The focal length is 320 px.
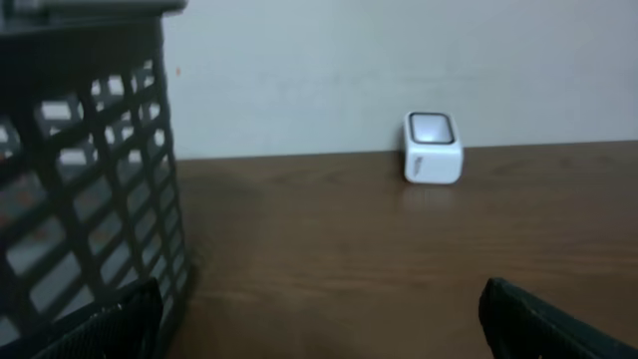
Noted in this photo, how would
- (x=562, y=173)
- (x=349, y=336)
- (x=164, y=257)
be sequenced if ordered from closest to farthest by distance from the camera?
(x=164, y=257), (x=349, y=336), (x=562, y=173)

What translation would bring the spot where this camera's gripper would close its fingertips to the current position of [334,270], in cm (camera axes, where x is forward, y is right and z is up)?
(28.2, 1.6, -7.2)

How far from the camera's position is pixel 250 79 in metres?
0.569

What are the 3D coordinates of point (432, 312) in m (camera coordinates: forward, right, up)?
(0.327, 0.112, -0.134)

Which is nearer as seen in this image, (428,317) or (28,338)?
(28,338)

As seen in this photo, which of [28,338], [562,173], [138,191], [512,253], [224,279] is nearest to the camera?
[28,338]

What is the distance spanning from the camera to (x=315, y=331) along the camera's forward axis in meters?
0.309

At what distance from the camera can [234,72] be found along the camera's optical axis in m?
0.561

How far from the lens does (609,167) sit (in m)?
0.599

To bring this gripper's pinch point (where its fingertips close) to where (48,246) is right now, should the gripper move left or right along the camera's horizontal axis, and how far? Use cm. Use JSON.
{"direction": "left", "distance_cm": 12.1}

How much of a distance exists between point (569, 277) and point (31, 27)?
0.491m

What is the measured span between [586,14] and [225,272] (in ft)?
2.378

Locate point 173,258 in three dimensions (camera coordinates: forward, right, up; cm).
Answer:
(28.1, -12.9, -6.9)

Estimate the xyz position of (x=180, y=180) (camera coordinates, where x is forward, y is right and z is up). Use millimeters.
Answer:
(560, -244, -1)

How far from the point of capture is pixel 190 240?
16.65 inches

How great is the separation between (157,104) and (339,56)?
399 millimetres

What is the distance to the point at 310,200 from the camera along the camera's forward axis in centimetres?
50.5

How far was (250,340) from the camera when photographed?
30.1 cm

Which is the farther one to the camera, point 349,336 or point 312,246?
point 312,246

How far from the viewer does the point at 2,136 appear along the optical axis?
0.391 feet

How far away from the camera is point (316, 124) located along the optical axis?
62.2cm

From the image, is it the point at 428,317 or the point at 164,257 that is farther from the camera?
the point at 428,317

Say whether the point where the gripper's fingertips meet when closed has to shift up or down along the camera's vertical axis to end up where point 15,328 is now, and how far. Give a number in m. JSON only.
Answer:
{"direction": "down", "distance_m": 0.027}

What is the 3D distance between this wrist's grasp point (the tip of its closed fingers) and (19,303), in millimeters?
129

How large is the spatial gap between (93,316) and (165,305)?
0.774 ft

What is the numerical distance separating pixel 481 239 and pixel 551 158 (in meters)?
0.343

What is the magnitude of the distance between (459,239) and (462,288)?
86 millimetres
